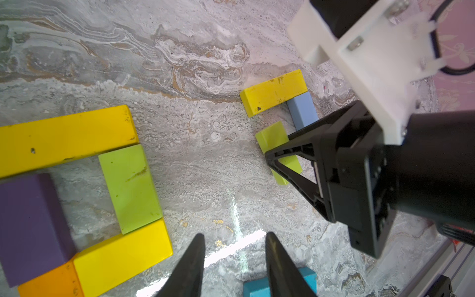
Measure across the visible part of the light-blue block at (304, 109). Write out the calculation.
Actual size: about 3.2 cm
Edges: (291, 115), (314, 106)
Size in pixels = sqrt((314 - 291)^2 + (115 - 106)^2) = 25 px
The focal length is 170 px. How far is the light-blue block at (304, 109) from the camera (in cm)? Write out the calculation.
Distance from the camera = focal length * actual size / size in pixels = 170 * 3.2 / 25 = 21.8 cm
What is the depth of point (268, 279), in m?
0.087
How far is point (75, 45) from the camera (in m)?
0.137
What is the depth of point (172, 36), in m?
0.168
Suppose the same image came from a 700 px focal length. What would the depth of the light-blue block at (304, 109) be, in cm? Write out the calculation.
Distance from the camera = focal length * actual size / size in pixels = 700 * 3.2 / 25 = 89.6 cm
